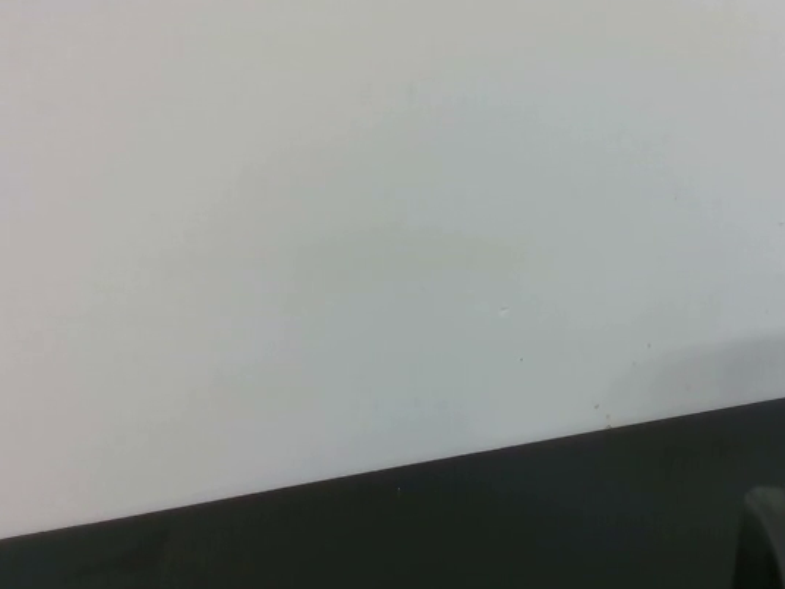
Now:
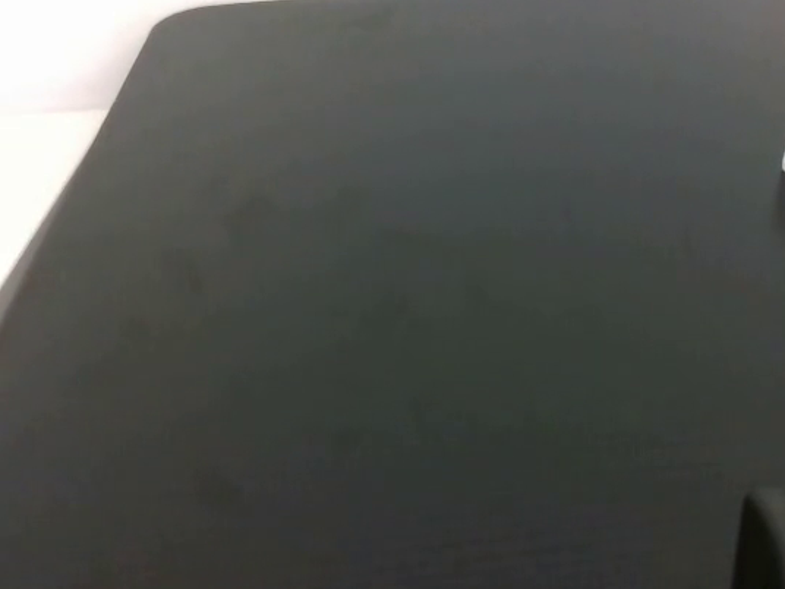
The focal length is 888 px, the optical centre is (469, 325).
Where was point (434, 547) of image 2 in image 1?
out of view
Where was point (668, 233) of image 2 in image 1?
out of view
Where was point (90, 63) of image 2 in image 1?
out of view
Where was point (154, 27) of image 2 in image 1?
out of view
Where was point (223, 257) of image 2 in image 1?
out of view
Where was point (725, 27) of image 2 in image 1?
[481, 544]
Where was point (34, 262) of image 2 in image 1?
out of view
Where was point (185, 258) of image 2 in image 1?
out of view
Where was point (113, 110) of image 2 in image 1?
out of view
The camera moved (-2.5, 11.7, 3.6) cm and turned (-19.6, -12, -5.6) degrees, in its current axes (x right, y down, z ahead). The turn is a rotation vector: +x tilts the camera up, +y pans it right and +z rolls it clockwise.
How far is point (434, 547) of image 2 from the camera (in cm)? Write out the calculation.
Same point in image 1: out of view, so can't triangulate
Depth by eye ≈ 23.6 cm
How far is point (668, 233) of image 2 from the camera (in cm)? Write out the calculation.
Same point in image 1: out of view, so can't triangulate
Depth by eye ≈ 34.3 cm
